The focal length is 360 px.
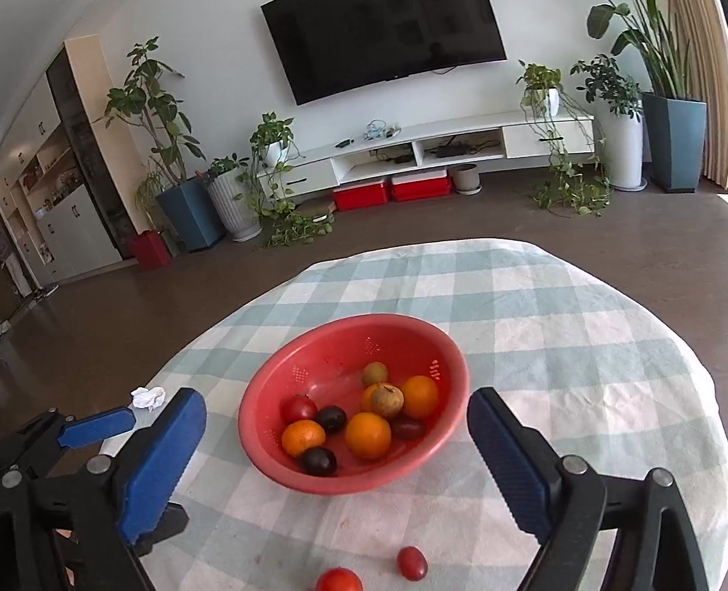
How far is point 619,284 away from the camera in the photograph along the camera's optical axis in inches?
40.71

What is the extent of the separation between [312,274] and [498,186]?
5.788ft

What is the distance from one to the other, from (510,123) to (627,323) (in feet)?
5.310

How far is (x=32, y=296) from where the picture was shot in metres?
3.516

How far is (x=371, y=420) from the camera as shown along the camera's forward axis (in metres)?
0.274

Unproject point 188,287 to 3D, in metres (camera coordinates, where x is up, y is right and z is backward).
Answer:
(0.052, -1.102, -2.034)

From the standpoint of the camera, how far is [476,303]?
41.9 cm

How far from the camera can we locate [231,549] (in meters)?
0.224

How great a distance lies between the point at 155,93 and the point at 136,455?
300.0cm

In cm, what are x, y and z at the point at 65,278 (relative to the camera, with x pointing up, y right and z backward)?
(22.7, -396.2, -349.2)

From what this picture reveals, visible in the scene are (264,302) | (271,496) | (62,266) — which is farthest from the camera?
(62,266)

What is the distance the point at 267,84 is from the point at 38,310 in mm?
4113

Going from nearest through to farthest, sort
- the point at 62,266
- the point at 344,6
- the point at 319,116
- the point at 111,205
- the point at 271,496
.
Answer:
the point at 271,496, the point at 344,6, the point at 319,116, the point at 111,205, the point at 62,266

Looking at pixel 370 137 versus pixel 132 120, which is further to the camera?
pixel 132 120

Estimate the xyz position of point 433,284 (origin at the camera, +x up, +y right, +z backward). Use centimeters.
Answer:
(1.4, 9.5, -47.8)

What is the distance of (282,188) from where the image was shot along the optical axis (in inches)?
82.09

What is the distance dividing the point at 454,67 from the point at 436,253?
5.816 ft

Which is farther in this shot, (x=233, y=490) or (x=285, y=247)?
(x=285, y=247)

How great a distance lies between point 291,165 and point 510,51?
4.913ft

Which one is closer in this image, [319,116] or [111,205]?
[319,116]

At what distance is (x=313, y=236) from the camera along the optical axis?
2072mm

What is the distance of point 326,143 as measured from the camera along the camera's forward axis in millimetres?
2209

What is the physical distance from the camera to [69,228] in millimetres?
2915
